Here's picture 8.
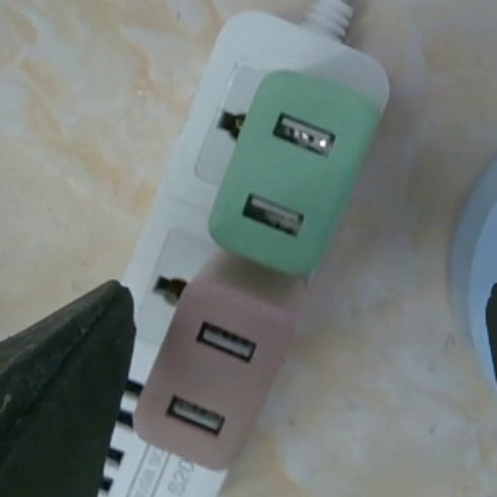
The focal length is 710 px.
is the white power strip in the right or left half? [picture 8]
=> Left
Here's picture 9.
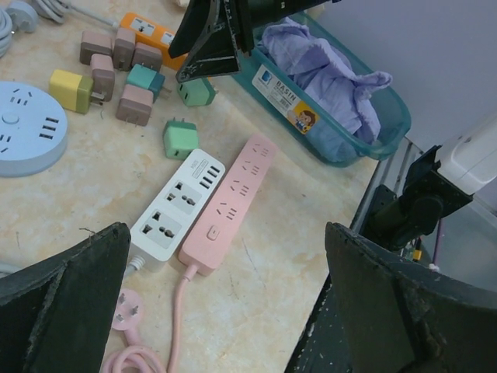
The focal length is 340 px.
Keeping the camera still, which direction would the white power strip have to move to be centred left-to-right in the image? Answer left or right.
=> Right
